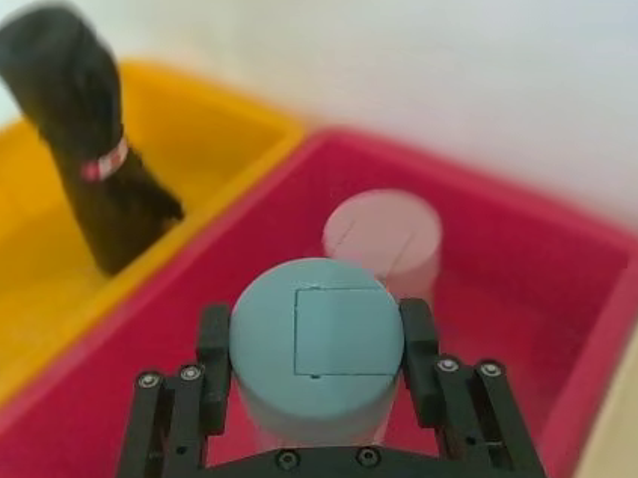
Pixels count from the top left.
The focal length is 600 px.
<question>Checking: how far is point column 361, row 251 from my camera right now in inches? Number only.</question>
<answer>9.9</answer>
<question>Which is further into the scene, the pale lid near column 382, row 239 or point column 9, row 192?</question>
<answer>point column 9, row 192</answer>
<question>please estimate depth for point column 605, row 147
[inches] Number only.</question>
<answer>10.6</answer>
